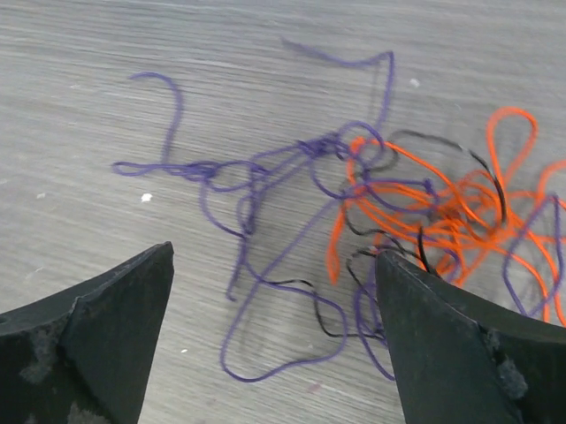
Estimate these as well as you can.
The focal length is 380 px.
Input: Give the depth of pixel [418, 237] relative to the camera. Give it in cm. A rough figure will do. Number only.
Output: 20
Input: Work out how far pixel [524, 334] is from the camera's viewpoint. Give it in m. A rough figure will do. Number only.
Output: 0.07
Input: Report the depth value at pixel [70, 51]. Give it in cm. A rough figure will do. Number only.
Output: 26
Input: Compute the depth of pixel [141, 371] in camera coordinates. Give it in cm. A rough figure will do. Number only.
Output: 12
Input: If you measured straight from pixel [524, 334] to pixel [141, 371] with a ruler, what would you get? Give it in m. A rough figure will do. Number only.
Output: 0.10
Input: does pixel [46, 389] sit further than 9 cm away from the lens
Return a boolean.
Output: false
